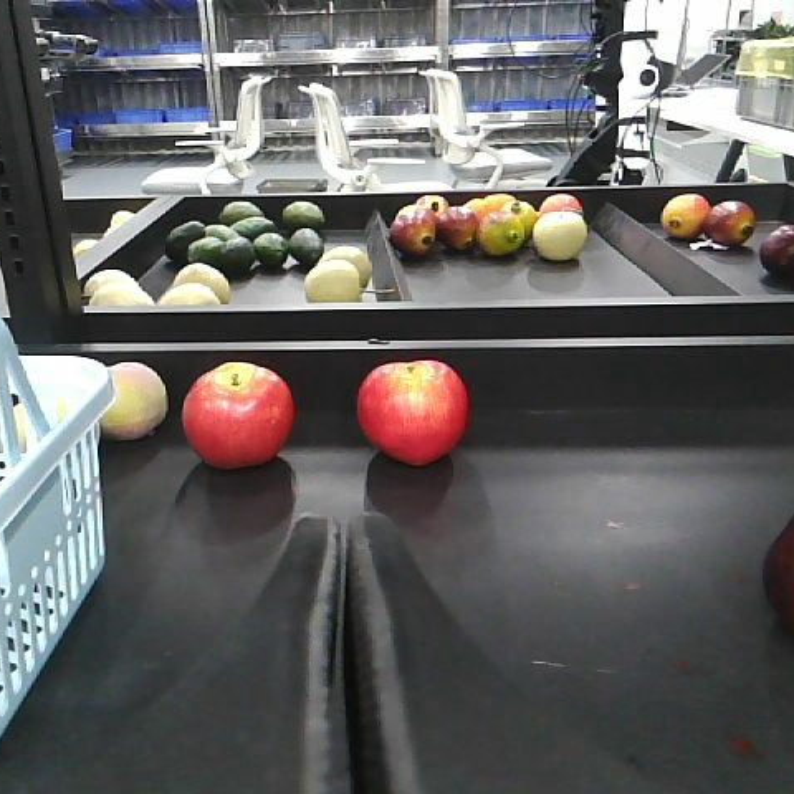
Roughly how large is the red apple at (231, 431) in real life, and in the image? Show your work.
Physical size ~ 9.7 cm
Edges: (219, 468), (254, 364)
Apparent size = sqrt((254 - 219)**2 + (468 - 364)**2) = 110 px
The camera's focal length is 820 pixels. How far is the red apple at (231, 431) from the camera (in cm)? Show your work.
Depth = focal length * physical size / apparent size = 820 * 9.7 / 110 = 72.3 cm
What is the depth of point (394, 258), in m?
1.213
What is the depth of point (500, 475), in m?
0.712
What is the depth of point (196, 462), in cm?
75.2
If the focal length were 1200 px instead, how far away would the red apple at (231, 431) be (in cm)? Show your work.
Depth = focal length * physical size / apparent size = 1200 * 9.7 / 110 = 105.8 cm
